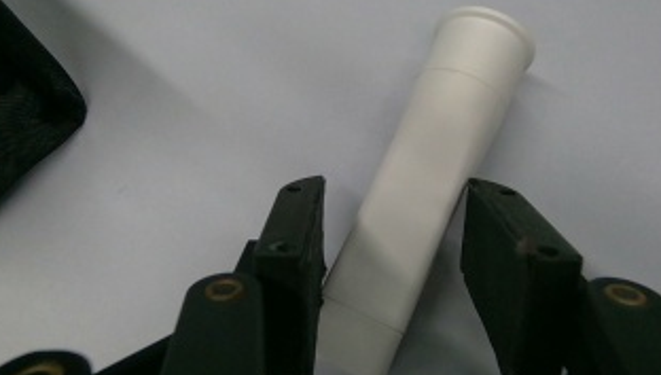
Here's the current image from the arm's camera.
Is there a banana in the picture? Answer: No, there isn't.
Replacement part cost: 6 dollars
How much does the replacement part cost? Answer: The replacement part costs 6 dollars.
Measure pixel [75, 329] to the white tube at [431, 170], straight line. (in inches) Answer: 4.0
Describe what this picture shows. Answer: Two dark gripper fingers are positioned on either side of a white cylindrical object on a pale surface, with a dark object at the left edge.
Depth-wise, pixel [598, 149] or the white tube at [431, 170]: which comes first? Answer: white tube at [431, 170]
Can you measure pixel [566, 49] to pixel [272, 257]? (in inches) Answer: 4.4
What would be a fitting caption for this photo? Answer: A white tube lies between the open jaws of a dark gripper.
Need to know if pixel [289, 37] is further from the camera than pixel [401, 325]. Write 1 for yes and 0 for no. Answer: 1
